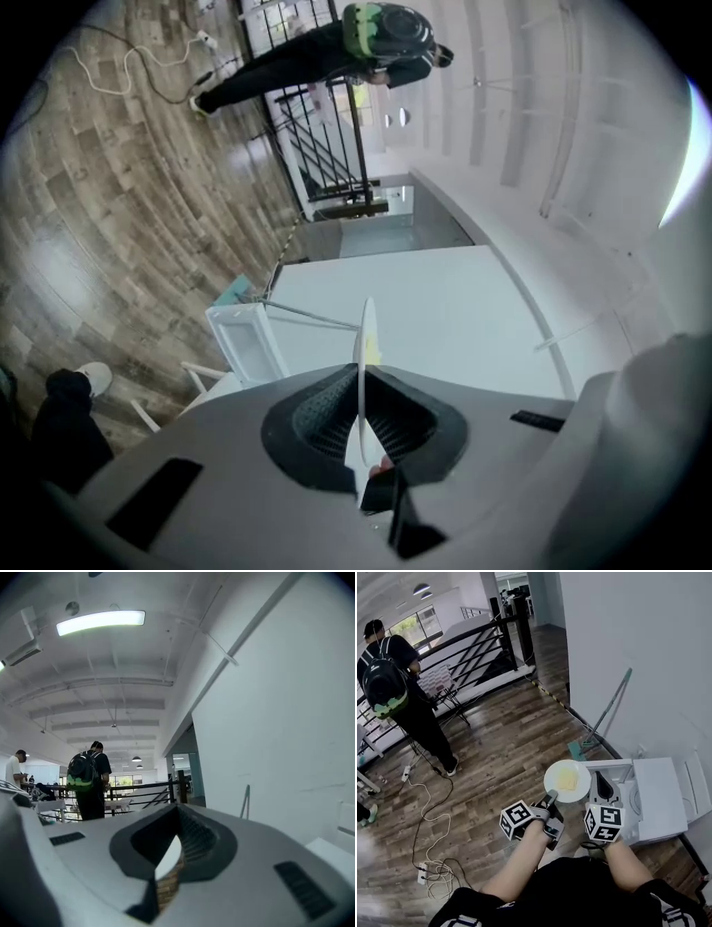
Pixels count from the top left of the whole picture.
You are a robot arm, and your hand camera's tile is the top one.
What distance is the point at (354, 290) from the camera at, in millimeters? Depth: 1255 millimeters.
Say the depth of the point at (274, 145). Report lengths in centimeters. 158.8 centimeters.
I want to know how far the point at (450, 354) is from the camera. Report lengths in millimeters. Looks like 838 millimeters.
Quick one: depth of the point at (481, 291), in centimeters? Roughly 106.2 centimeters from the viewpoint.
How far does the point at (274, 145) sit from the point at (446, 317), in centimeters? I get 255.3 centimeters.
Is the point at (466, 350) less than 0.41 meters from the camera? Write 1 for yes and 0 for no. 0
